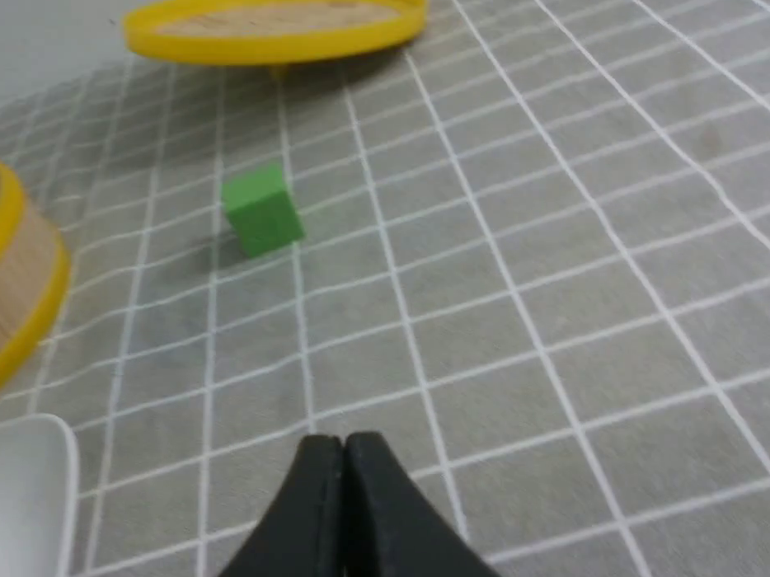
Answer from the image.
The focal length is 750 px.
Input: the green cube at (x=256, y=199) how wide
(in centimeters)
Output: It's about 3.6 centimeters across.
